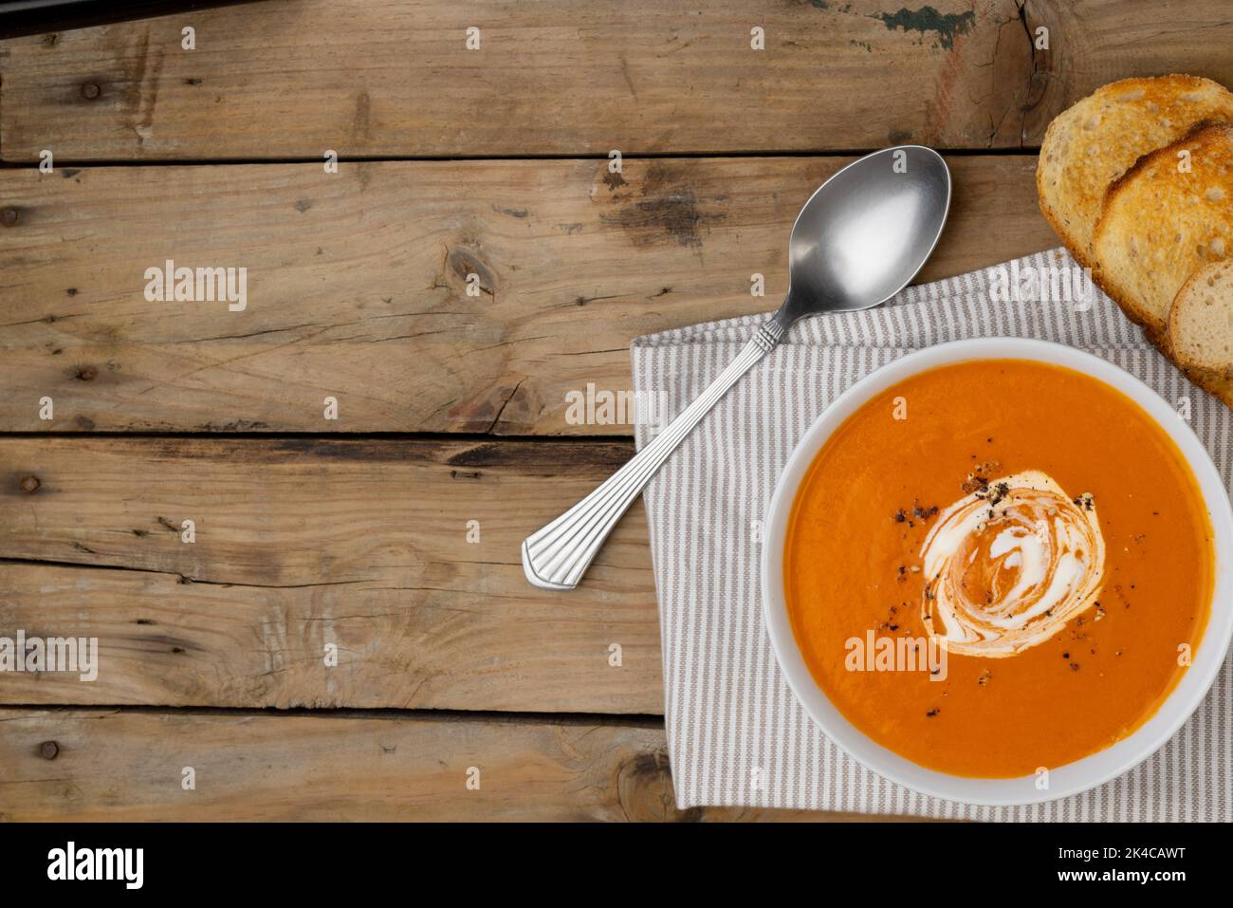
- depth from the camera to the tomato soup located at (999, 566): 447 mm.
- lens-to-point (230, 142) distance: 515 mm.
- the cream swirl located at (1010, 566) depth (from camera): 447 mm.
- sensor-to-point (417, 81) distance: 508 mm.
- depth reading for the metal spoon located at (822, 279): 489 mm.
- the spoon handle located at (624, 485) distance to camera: 495 mm.
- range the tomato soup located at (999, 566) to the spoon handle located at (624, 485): 130 mm.
